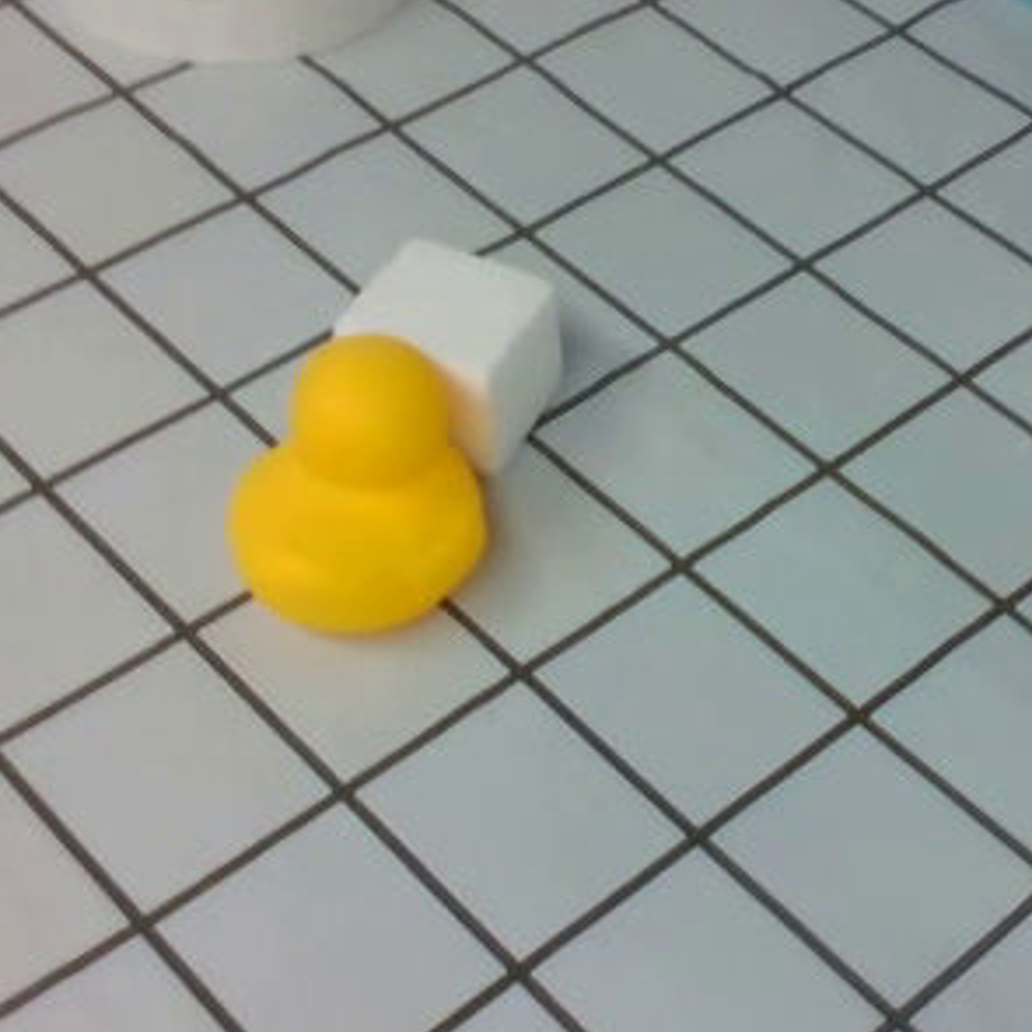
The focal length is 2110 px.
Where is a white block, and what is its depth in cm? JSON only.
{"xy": [477, 313], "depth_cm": 41.4}
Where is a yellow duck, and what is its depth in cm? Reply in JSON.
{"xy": [358, 522], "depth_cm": 38.4}
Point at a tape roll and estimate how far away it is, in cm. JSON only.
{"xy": [313, 8], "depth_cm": 52.0}
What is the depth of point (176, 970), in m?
0.34
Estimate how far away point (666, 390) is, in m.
0.44
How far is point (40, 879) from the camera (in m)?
0.35
